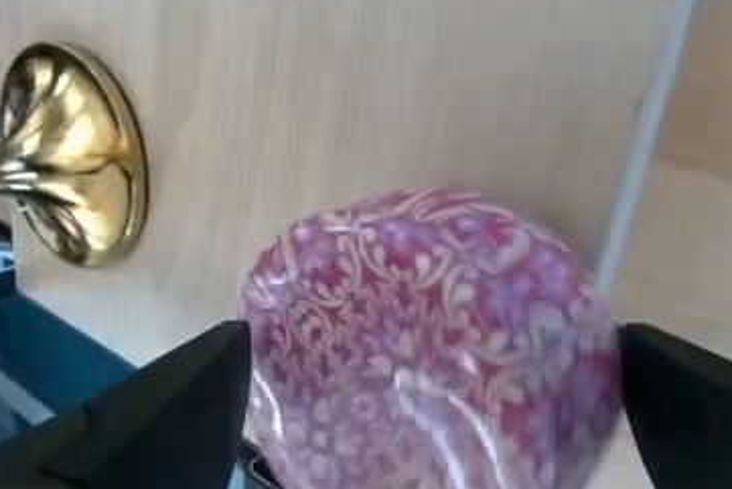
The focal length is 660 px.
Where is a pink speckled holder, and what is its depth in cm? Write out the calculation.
Position in the image: (434, 408)
Opposite edges: (260, 258), (582, 488)
Size in pixels = √((582 - 260)² + (488 - 258)²) = 396 px
Physical size ≈ 6.2 cm
Distance from the camera = focal length · physical size / size in pixels = 660 · 6.2 / 396 = 10.3 cm
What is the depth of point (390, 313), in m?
0.098
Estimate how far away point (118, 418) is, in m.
0.071
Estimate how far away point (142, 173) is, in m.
0.180
